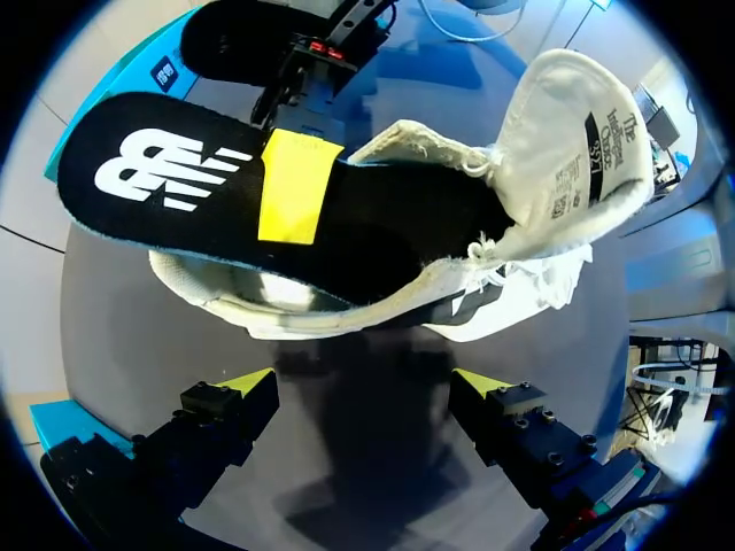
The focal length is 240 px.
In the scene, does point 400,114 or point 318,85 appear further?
point 400,114

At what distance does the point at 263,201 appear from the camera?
0.074m

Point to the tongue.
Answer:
(562, 138)

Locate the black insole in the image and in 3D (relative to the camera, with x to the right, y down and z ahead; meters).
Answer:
(172, 171), at (-0.062, -0.035, 0.054)

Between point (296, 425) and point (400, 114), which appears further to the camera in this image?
point (400, 114)

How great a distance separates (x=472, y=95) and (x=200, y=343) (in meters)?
0.413

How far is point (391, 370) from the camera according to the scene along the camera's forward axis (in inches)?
6.81

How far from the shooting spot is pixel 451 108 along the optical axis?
21.7 cm

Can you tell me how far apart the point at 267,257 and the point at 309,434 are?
0.155 metres

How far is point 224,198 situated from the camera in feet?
0.223

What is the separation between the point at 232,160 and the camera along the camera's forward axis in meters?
0.066

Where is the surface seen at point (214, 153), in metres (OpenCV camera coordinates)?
(-0.050, -0.042, 0.060)

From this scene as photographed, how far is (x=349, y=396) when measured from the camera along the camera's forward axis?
16.9cm

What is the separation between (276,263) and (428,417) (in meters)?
0.164

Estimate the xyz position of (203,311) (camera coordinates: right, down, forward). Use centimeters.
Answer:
(-14.0, 2.7, 17.7)

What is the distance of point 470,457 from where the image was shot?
0.160 metres

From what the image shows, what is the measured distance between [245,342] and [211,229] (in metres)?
0.134

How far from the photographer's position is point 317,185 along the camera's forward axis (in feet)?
0.258

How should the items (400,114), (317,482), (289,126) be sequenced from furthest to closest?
(400,114), (317,482), (289,126)

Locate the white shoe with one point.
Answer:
(300,316)
